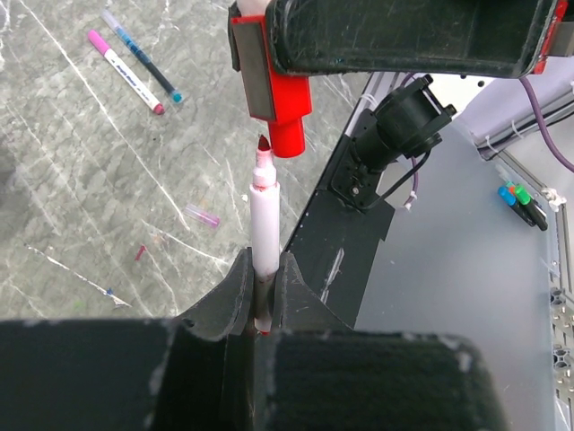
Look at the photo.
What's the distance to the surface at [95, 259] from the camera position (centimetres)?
32.4 centimetres

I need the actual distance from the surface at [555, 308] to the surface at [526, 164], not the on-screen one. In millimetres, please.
352 millimetres

